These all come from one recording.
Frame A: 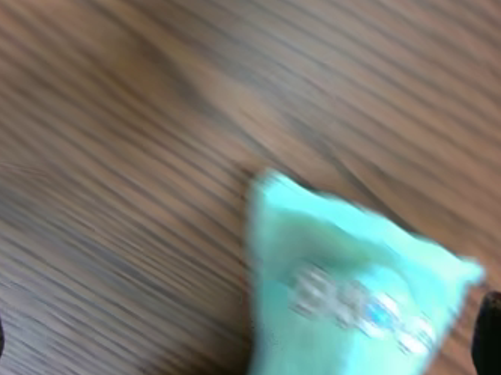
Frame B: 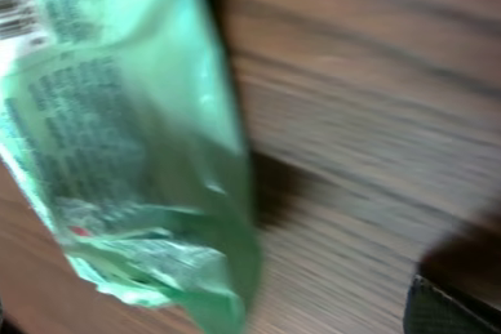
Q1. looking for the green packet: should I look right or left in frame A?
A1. right

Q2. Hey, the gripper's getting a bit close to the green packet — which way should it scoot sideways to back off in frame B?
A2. right

